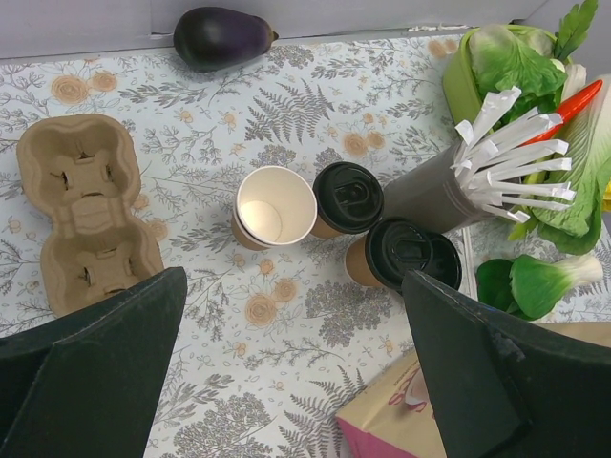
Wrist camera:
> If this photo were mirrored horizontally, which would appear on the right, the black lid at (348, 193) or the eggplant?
the eggplant
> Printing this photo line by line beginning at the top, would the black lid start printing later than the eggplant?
yes
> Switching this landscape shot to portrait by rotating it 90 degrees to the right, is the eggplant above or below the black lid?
above
